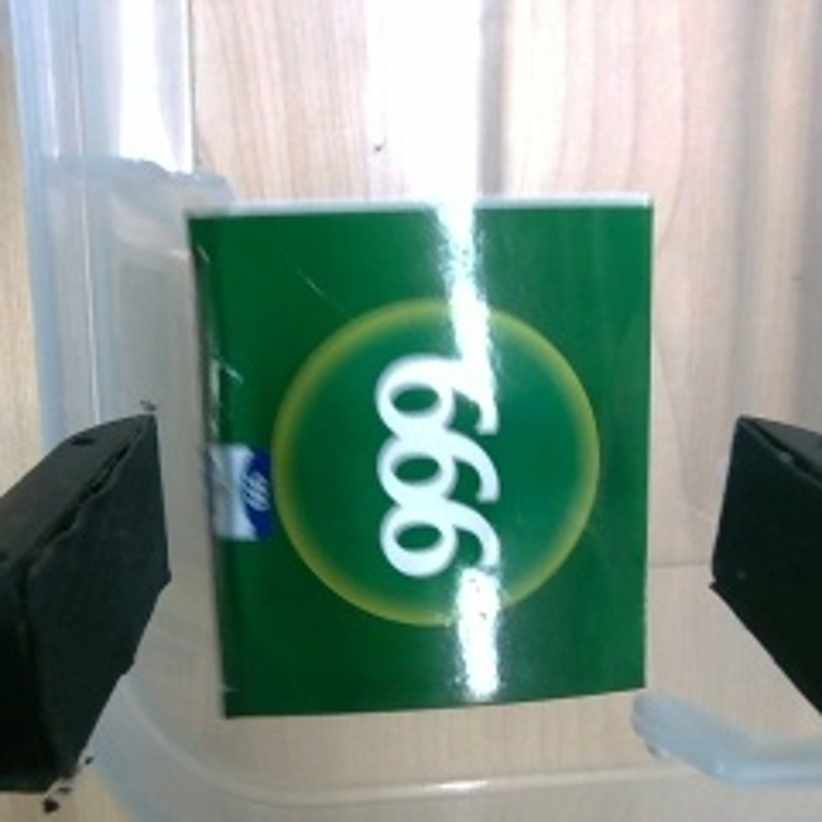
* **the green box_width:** 0.072 m
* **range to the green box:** 0.119 m
